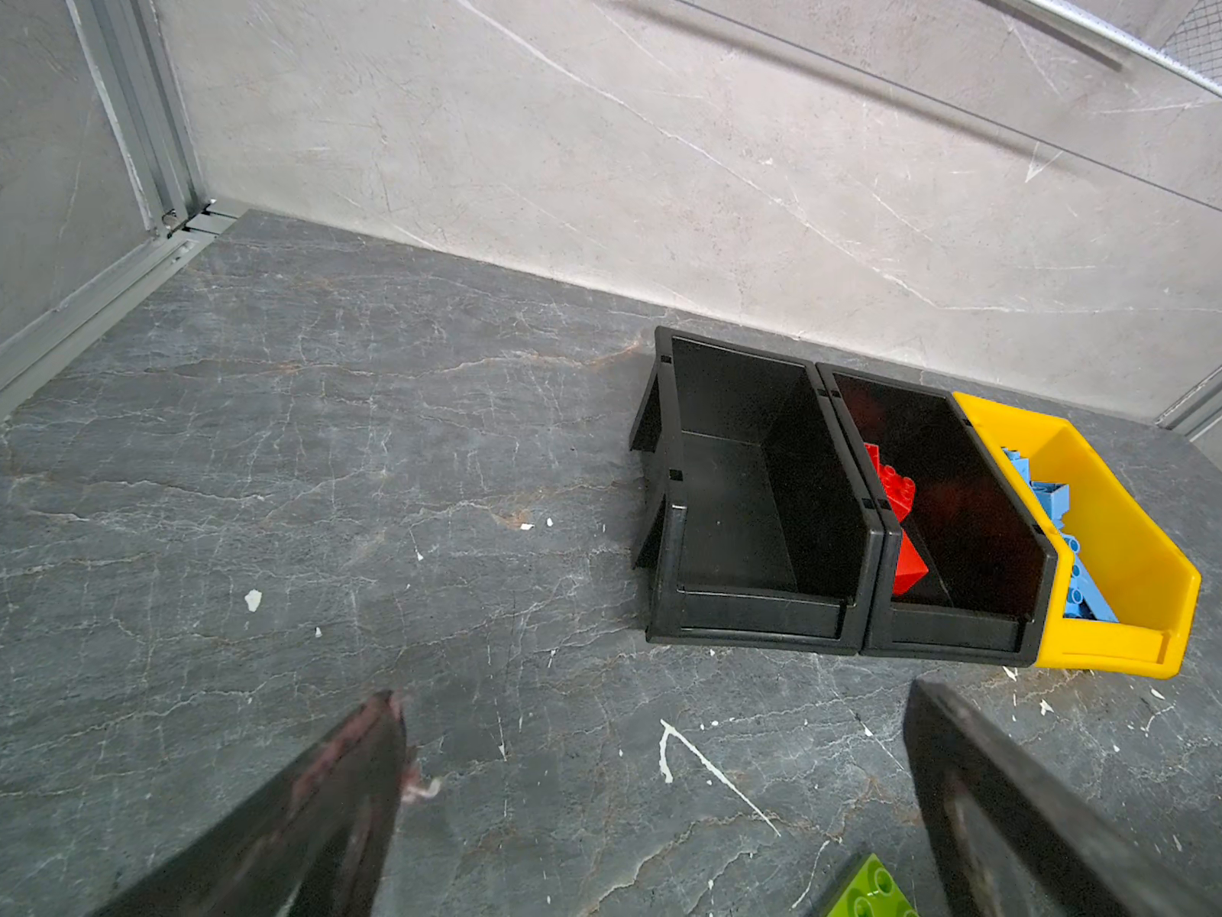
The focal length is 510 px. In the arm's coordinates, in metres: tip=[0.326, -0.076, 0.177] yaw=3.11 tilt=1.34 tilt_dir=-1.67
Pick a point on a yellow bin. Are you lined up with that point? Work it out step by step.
Yellow bin: pixel (1149, 581)
Going straight down, the gripper lands at: (547, 913)
Error right in the image ≈ 0.377 m
Error up in the image ≈ 0.163 m
Image right, in the arm's axes = (cos(yaw), sin(yaw)) = (cos(3.11), sin(3.11)) = (-1.000, 0.032)
Image up, in the arm's axes = (-sin(yaw), cos(yaw)) = (-0.032, -1.000)
Move = error right × image right + error up × image up = 0.377 × (-1.000, 0.032) + 0.163 × (-0.032, -1.000) = (-0.382, -0.151) m
Target = tip + move = (0.326, -0.076) + (-0.382, -0.151) = (-0.056, -0.227) m
Length of the move = √((-0.382)² + (-0.151)²) = 0.411 m
Lined up (within 0.02 m)? 0.411 ≥ 0.02, so no
